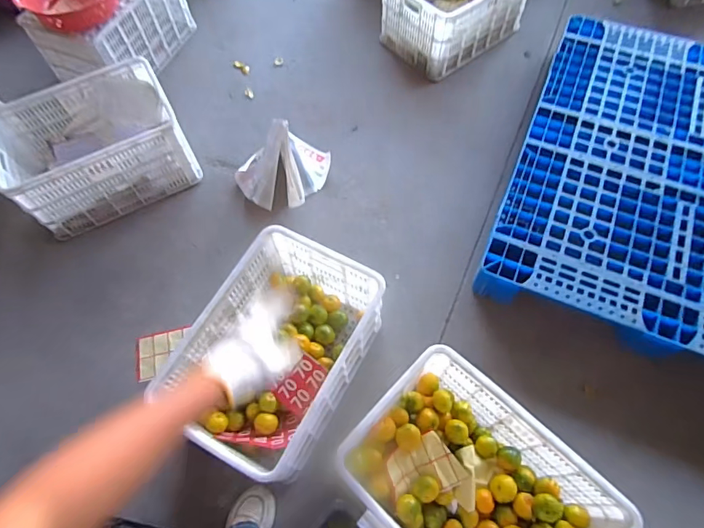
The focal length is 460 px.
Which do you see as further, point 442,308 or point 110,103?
point 110,103

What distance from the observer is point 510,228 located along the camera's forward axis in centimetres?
135.5

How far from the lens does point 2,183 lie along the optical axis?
1330 millimetres

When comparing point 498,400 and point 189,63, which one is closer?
point 498,400

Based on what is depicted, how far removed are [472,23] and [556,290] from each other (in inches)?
43.89

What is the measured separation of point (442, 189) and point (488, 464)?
883 mm

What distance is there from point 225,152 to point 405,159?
0.652 m

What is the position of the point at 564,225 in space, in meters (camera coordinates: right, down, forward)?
(0.629, -0.114, 1.364)

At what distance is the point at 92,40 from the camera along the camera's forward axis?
161.3 cm

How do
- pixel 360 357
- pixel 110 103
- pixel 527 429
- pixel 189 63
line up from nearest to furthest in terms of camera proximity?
pixel 527 429 → pixel 360 357 → pixel 110 103 → pixel 189 63

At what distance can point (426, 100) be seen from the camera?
1846 millimetres

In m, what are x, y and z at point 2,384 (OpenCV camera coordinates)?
(-1.022, 0.352, 1.346)

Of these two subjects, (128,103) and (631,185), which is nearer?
(631,185)

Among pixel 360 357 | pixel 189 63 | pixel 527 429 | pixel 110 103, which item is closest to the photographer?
pixel 527 429

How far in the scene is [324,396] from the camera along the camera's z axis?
1093mm

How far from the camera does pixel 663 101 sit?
1.631 meters

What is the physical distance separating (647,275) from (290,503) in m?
1.156

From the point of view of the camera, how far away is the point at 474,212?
1549mm

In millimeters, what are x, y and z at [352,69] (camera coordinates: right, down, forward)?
(1, -816, 1928)

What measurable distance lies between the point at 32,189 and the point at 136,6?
85.3cm

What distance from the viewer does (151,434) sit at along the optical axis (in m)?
0.418

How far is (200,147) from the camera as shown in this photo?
66.24 inches

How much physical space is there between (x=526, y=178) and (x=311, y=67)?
39.86 inches
